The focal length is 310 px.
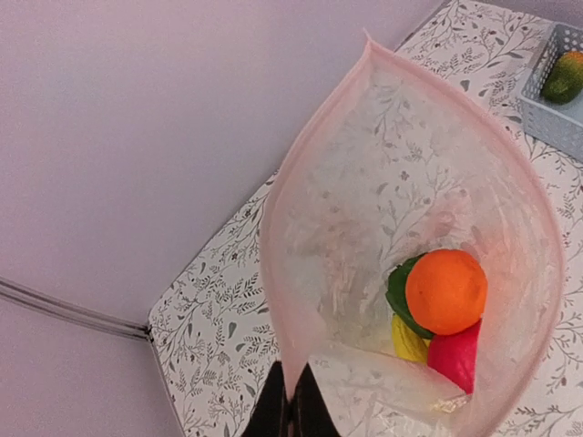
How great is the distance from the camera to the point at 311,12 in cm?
48.0

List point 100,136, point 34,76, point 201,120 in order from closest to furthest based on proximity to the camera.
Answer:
1. point 34,76
2. point 100,136
3. point 201,120

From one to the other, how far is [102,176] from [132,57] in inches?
8.10

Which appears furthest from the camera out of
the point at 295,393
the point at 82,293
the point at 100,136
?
the point at 82,293

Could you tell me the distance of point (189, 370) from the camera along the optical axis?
539 mm

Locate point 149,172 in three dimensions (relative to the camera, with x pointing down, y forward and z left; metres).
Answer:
(-0.076, 0.511, 0.247)

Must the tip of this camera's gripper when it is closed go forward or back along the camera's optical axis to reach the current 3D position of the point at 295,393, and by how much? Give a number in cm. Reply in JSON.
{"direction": "back", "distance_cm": 1.7}

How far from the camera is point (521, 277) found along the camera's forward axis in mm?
305

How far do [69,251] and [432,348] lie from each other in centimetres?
62.4

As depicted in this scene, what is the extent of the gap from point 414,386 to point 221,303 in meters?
0.385

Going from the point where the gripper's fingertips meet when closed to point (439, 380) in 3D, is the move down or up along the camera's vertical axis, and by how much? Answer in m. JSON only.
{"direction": "down", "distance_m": 0.130}

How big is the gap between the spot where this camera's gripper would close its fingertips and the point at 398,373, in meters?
0.278

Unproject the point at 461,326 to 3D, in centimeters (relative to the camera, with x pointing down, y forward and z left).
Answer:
(11.1, 26.4, -17.2)

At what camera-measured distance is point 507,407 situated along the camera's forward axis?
0.253 m

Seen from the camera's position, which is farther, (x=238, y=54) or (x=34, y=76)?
(x=238, y=54)

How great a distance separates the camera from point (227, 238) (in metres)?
0.634

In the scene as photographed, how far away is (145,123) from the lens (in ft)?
1.504

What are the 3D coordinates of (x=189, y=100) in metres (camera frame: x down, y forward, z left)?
(-0.190, 0.475, 0.165)

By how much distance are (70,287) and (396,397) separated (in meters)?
0.636

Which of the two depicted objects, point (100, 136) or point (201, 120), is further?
point (201, 120)

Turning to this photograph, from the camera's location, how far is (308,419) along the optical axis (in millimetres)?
62

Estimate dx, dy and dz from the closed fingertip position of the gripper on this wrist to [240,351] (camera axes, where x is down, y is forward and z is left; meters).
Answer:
(0.183, 0.401, 0.083)

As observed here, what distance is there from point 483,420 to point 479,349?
0.091 meters

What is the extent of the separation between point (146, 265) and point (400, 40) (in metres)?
0.754

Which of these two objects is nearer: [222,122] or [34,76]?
[34,76]

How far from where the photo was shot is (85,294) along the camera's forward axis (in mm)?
568

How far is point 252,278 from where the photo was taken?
550 millimetres
